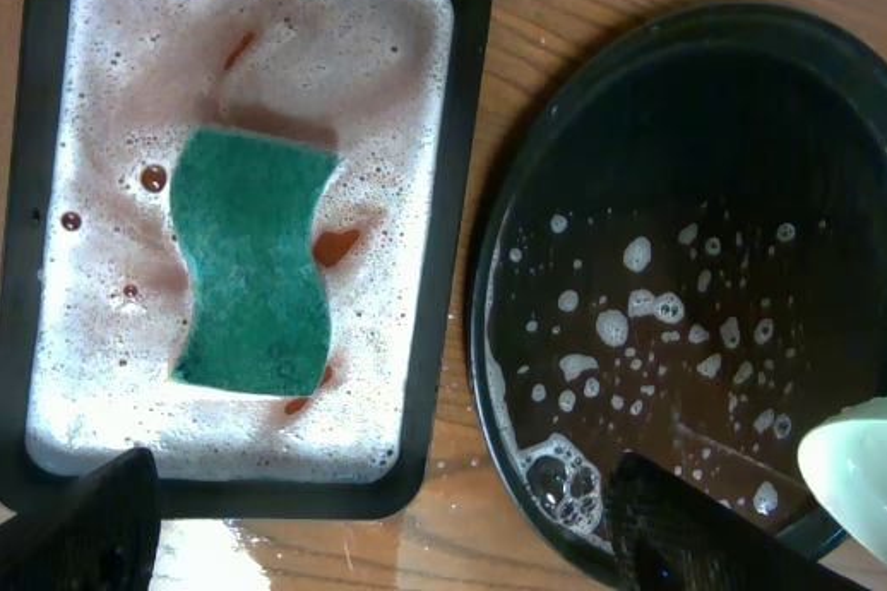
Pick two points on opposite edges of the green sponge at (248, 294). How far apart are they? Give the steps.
True size ≈ 11.3 cm
Edge pixels: (245, 391), (254, 138)
Apparent size = √((254 - 245)² + (391 - 138)²) = 253 px
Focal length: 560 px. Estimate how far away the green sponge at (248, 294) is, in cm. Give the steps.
Depth = focal length · true size / apparent size = 560 · 11.3 / 253 = 25.0 cm
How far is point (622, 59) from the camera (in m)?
0.301
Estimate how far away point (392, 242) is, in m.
0.284
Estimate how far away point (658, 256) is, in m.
0.325
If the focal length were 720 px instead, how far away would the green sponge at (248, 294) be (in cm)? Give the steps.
Depth = focal length · true size / apparent size = 720 · 11.3 / 253 = 32.2 cm
